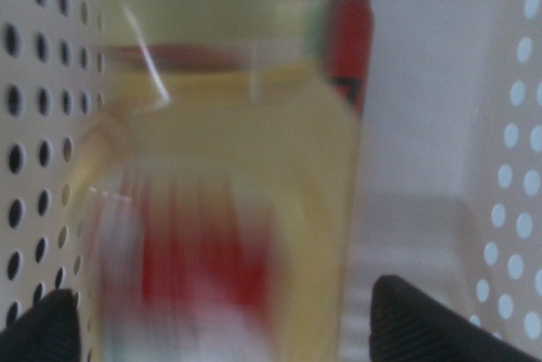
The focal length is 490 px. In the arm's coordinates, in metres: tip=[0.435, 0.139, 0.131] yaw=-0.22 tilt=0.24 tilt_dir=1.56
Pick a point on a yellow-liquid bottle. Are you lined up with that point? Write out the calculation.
Yellow-liquid bottle: pixel (224, 195)
Spot straight below the gripper: (236, 238)
Error right in the image ≈ -0.005 m
Error up in the image ≈ 0.018 m
Image right, in the arm's axes = (cos(yaw), sin(yaw)) = (cos(-0.22), sin(-0.22)) = (0.976, -0.218)
Image up, in the arm's axes = (-sin(yaw), cos(yaw)) = (0.218, 0.976)
Move = error right × image right + error up × image up = -0.005 × (0.976, -0.218) + 0.018 × (0.218, 0.976) = (-0.001, 0.019) m
New position = tip + move = (0.435, 0.139) + (-0.001, 0.019) = (0.434, 0.158) m
Distance to move = √((-0.001)² + 0.019²) = 0.019 m
Lined up (within 0.02 m)? 0.019 < 0.02, so yes
